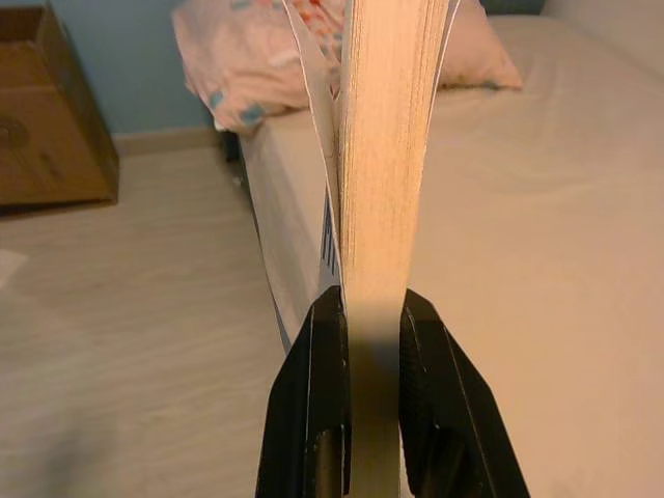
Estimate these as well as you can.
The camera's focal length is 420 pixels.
1. In this picture, how far from the camera is the spot at (x=420, y=299) (metres)?
Roughly 0.089 m.
2. In this picture, how far from the camera is the spot at (x=365, y=451) (metres)?
Roughly 0.087 m.
3. In this picture, how far from the camera is the spot at (x=427, y=330) (metres)?
Roughly 0.081 m.
